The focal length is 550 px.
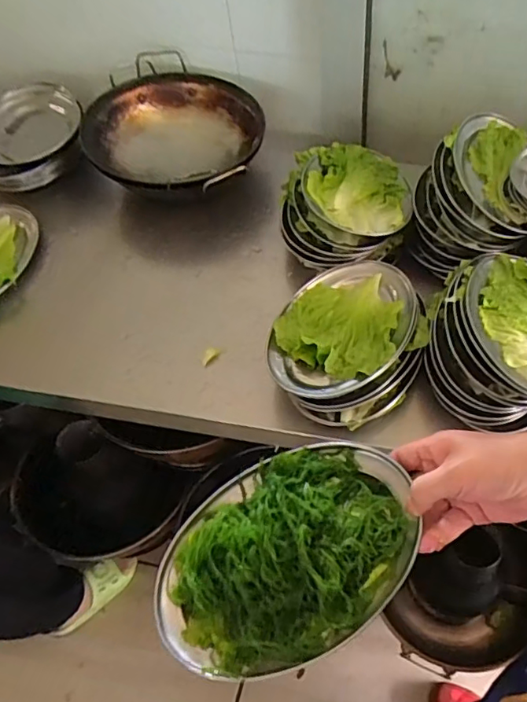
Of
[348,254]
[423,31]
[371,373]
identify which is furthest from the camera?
[423,31]

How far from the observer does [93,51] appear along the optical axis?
0.929 meters

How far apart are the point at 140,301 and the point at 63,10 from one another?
1.537 ft

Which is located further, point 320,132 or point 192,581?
point 320,132

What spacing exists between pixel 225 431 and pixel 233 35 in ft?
1.916

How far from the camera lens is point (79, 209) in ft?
2.908

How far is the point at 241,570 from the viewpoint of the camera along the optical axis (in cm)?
40.1

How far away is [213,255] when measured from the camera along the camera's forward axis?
0.815 metres

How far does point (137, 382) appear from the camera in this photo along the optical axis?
2.223 ft

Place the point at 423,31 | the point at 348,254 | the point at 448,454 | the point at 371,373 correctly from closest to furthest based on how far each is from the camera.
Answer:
the point at 448,454 → the point at 371,373 → the point at 348,254 → the point at 423,31

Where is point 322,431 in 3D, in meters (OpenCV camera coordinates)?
(0.068, 0.091, 0.608)

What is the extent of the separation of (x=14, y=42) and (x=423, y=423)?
0.883 m

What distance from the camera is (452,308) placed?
584 millimetres

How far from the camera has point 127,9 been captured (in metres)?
0.858

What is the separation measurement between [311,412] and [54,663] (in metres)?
1.014

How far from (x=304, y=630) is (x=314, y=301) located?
38.6cm

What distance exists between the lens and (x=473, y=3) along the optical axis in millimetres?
757

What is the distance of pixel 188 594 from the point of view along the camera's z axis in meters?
0.414

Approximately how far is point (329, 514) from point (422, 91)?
2.204 ft

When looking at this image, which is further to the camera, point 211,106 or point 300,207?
point 211,106

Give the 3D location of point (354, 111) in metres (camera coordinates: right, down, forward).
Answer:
(0.147, -0.371, 0.865)

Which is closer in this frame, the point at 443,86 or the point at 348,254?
the point at 348,254

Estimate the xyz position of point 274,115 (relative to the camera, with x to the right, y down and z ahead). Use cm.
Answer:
(2.6, -38.5, 93.5)
